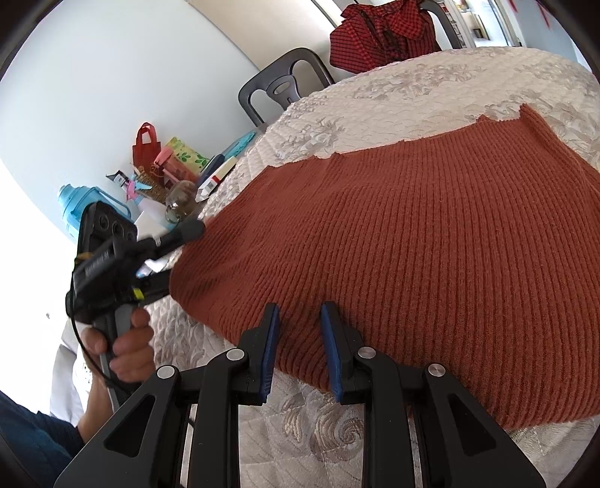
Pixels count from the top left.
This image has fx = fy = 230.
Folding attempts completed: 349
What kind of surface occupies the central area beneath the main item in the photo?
The surface is covered with a pale, quilted cloth bearing a floral pattern.
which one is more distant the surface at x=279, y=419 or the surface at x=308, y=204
the surface at x=308, y=204
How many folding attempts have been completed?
A total of 349 folding attempts have been completed.
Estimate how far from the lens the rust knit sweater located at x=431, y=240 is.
3.9 inches
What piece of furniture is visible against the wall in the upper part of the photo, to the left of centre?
A dark chair
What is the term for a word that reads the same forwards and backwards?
Such a word is called a palindrome.
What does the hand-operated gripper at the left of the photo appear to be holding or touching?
A rust-coloured ribbed knit fabric item
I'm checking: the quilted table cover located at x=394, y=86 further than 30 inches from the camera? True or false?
false
